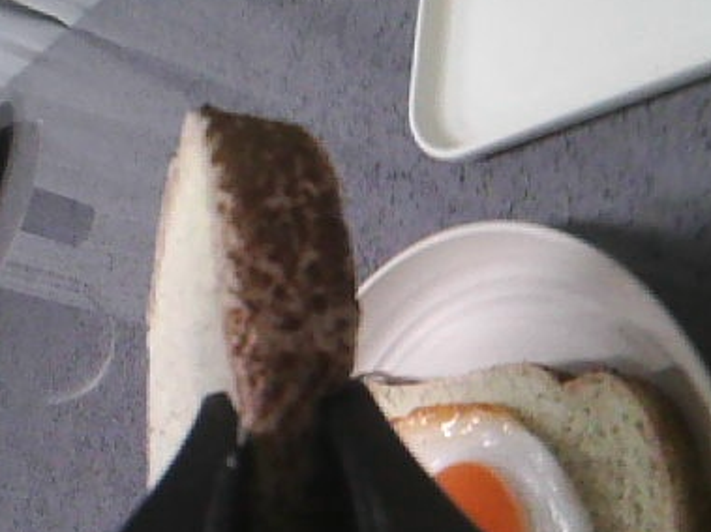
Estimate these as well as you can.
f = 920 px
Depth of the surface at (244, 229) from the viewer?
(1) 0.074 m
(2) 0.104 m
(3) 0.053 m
2
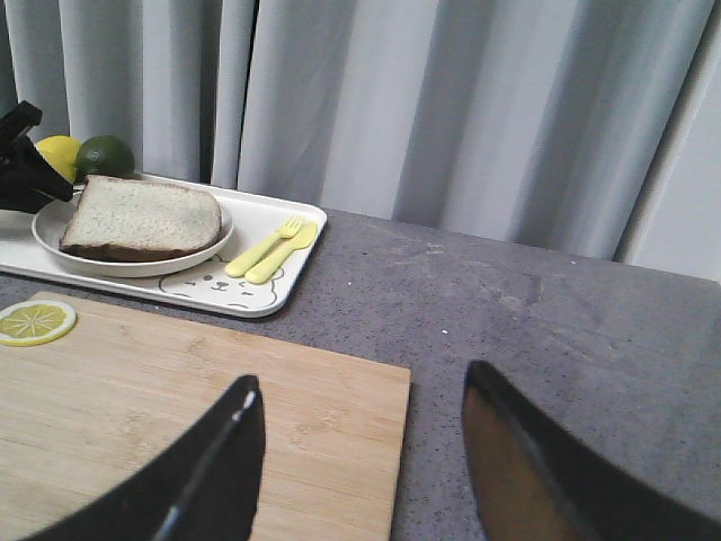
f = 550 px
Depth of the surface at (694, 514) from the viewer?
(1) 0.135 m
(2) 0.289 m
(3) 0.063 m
3
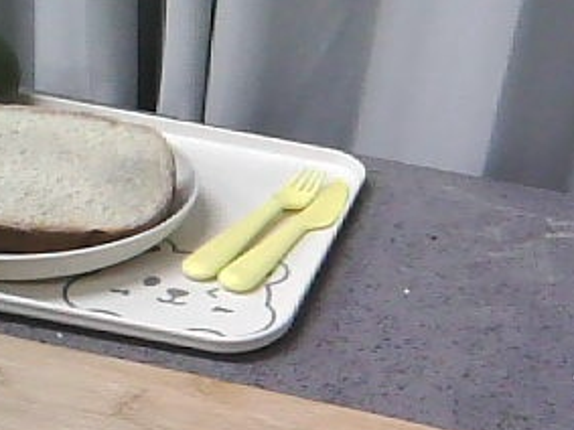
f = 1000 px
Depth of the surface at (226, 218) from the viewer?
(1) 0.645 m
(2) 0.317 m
1
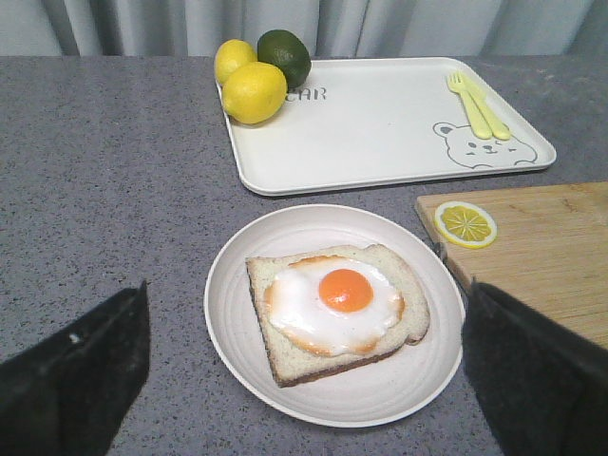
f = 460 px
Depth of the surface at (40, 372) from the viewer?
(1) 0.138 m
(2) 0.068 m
2
